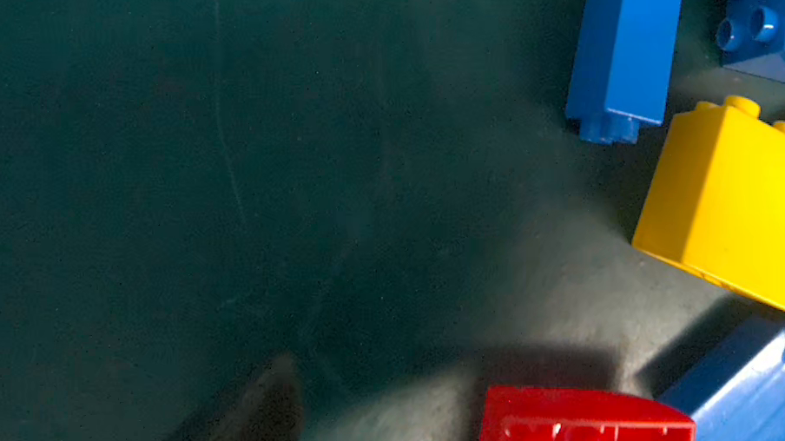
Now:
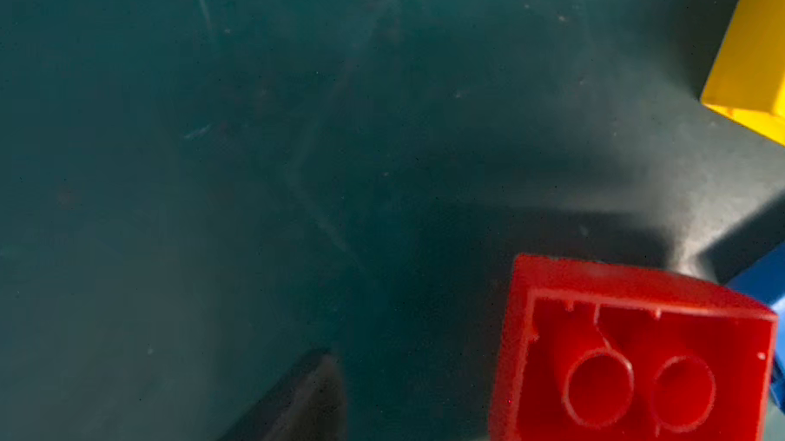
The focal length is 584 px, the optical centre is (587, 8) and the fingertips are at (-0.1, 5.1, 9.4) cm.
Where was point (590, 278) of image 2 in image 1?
[549, 404]
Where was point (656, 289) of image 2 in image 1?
[601, 408]
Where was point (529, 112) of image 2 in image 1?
[496, 264]
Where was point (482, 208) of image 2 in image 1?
[458, 348]
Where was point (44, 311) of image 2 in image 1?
out of view
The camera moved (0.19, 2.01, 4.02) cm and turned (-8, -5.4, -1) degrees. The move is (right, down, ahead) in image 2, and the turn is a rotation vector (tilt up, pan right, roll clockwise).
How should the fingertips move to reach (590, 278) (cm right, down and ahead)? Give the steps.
Match in image 1: (549, 404)
Lens distortion: small, but non-square pixels can throw off triangulation
Depth by eye ≈ 10.4 cm
Right of the camera ≈ 0.1 cm
Down from the camera ≈ 4.5 cm
From the fingertips = (right, down, depth) - fingertips = (0.1, 4.5, 10.4) - (-0.1, 5.1, 9.4) = (0.2, -0.6, 1.0) cm
Between the fingers? maybe
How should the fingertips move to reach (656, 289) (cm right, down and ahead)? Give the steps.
Match in image 1: (601, 408)
Lens distortion: small, but non-square pixels can throw off triangulation
Depth by eye ≈ 10.4 cm
Right of the camera ≈ 1.2 cm
Down from the camera ≈ 4.7 cm
From the fingertips = (right, down, depth) - fingertips = (1.2, 4.7, 10.4) - (-0.1, 5.1, 9.4) = (1.3, -0.4, 1.0) cm
Between the fingers? maybe
